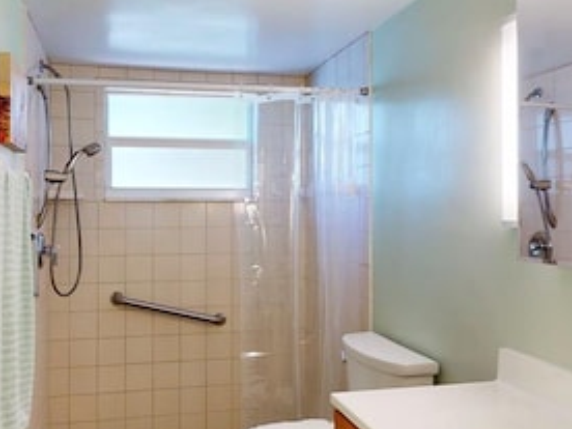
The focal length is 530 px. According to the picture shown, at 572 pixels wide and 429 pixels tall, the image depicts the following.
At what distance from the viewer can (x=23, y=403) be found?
1.37 metres

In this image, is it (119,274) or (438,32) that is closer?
(438,32)

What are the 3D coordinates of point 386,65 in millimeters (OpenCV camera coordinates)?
(438, -675, 2463)

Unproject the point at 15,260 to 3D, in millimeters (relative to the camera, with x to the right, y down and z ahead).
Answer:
(-734, 123, 1365)

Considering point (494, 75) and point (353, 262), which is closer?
point (494, 75)

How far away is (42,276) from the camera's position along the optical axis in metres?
2.69

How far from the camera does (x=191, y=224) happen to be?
3.10 meters

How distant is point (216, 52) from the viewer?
2773 millimetres

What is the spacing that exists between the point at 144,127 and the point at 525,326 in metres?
2.26

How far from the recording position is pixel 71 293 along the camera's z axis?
9.53 feet

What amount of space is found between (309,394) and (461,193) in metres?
1.27

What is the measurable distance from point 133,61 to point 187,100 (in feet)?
1.32

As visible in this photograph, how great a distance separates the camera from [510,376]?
1694 mm

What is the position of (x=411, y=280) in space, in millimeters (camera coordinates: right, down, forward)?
(501, 272, 2279)

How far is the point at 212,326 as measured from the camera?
3.16 m

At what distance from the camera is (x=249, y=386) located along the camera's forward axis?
2587mm

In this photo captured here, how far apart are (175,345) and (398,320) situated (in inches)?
54.2

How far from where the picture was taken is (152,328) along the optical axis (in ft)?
10.0

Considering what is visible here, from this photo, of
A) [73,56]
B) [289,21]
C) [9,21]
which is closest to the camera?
[9,21]

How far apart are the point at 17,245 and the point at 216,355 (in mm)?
1932

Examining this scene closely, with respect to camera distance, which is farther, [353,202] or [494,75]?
[353,202]

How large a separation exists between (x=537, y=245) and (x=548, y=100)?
0.39 metres

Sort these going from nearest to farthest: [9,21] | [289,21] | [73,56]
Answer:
[9,21], [289,21], [73,56]
